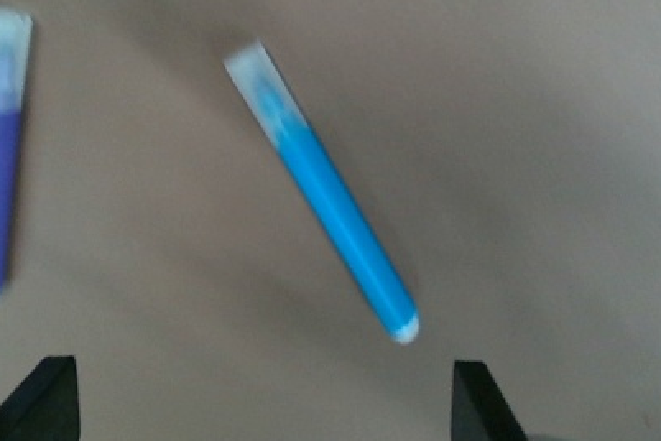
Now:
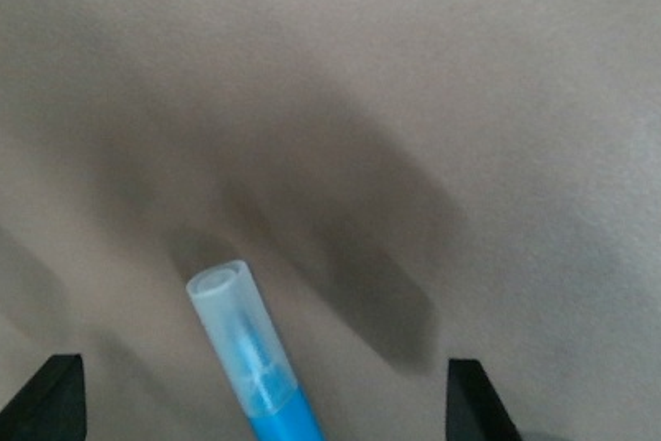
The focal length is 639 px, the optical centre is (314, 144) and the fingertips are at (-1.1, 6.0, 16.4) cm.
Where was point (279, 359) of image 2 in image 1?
[292, 108]
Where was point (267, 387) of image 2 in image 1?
[286, 126]
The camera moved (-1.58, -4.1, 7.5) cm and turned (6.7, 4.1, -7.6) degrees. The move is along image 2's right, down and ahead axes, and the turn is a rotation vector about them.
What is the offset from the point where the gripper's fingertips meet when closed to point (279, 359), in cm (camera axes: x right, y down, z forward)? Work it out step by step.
Match in image 1: (292, 108)
Lens distortion: small
Corrected for the turn = (292, 108) rotated by (-6.7, -4.1, 7.6) degrees = (246, 177)
Shift in y = 177 - 359 = -182 px
Pixels from centre = 177 - 144 = 33 px
Depth = (focal length * move down - pixels from centre * move ahead) / shift = (639 * (-4.1) - 33 * 7.5) / (-182) = (-2619.9 - 247.5) / (-182) = -2867.4 / (-182) = 15.8 cm
Right of the camera = (x - centre x) * depth / focal length = (279 - 314) * 15.8 / 639 = -0.9 cm
Down from the camera = (y - centre y) * depth / focal length = (359 - 144) * 15.8 / 639 = 5.3 cm
Offset = (right, down, depth) - fingertips = (-0.9, 5.3, 15.8) - (-1.1, 6.0, 16.4) = (0.2, -0.7, -0.6) cm
Between the fingers? yes
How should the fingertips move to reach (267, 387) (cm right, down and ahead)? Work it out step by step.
Match in image 1: (286, 126)
Lens distortion: small
Corrected for the turn = (286, 126) rotated by (-6.7, -4.1, 7.6) degrees = (238, 194)
Shift in y = 194 - 387 = -193 px
Pixels from centre = 194 - 144 = 50 px
Depth = (focal length * move down - pixels from centre * move ahead) / shift = (639 * (-4.1) - 50 * 7.5) / (-193) = (-2619.9 - 375) / (-193) = -2994.9 / (-193) = 15.5 cm
Right of the camera = (x - centre x) * depth / focal length = (267 - 314) * 15.5 / 639 = -1.1 cm
Down from the camera = (y - centre y) * depth / focal length = (387 - 144) * 15.5 / 639 = 5.9 cm
Offset = (right, down, depth) - fingertips = (-1.1, 5.9, 15.5) - (-1.1, 6.0, 16.4) = (0.0, -0.1, -0.9) cm
Between the fingers? yes
